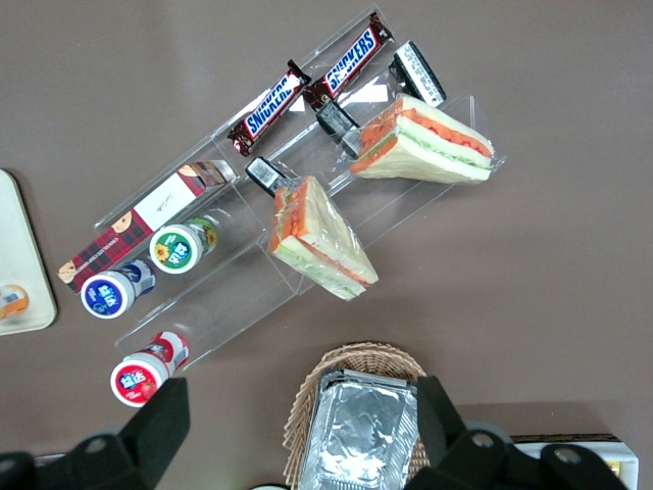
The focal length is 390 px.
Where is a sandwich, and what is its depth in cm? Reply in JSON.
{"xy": [411, 142], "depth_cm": 34.2}
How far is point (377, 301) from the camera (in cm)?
62.7
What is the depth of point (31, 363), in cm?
67.0
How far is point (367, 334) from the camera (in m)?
0.638
